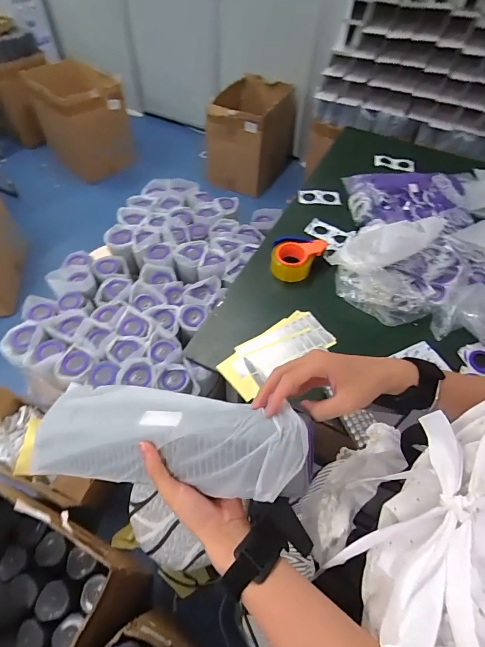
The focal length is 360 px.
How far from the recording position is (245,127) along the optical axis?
7.175ft

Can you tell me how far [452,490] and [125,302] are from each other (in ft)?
3.042

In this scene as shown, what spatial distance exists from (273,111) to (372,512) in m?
2.338

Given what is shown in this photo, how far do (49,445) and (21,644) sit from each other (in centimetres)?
78.4

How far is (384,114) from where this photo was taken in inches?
75.70

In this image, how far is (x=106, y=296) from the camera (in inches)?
40.12

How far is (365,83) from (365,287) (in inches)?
63.43

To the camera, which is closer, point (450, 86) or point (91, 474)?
point (91, 474)

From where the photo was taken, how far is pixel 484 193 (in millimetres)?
1172

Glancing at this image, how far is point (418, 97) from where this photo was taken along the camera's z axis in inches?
73.57

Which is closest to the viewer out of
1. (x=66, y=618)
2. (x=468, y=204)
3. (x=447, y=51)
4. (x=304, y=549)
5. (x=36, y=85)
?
(x=304, y=549)

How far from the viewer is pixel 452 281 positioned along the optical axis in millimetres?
893

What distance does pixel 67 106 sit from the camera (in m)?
2.177

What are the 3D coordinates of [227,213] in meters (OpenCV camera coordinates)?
(-0.055, -0.396, 1.290)

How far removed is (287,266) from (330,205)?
0.393m

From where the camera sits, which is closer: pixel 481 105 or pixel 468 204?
pixel 468 204

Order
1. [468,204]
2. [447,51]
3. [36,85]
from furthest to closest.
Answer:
[36,85] > [447,51] > [468,204]

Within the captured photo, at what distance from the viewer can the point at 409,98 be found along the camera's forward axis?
73.57 inches

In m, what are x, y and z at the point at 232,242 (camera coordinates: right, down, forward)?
(-0.032, -0.266, 1.178)

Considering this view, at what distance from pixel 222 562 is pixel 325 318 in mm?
638

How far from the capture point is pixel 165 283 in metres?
1.071

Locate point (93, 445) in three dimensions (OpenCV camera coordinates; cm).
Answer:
(-15.9, 13.0, 38.3)

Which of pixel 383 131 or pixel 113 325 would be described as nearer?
pixel 113 325
